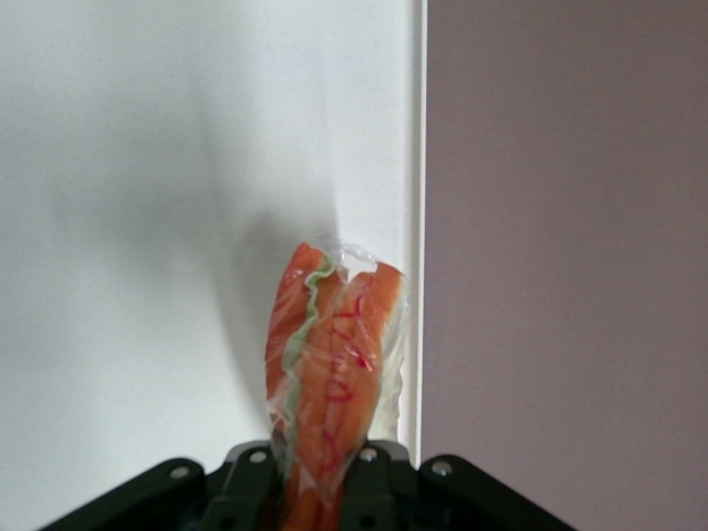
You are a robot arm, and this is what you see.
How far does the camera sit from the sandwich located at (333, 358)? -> 13.7 centimetres
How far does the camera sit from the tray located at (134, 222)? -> 23.8 centimetres
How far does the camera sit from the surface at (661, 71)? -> 29.3 centimetres
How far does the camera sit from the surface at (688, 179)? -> 30.8 centimetres
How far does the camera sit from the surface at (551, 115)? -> 28.1 centimetres
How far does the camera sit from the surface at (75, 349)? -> 24.0 centimetres
